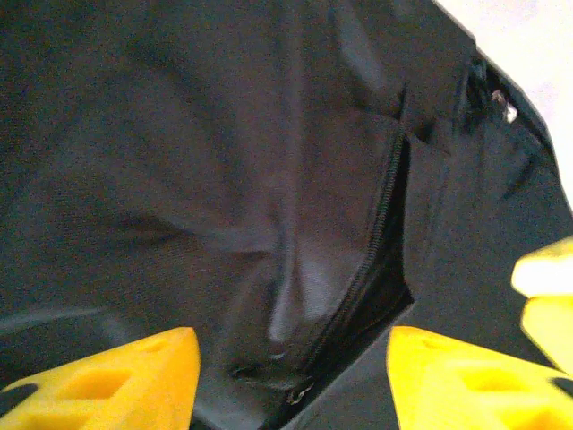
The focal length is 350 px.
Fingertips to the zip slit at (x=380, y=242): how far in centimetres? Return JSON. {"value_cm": 11.2}
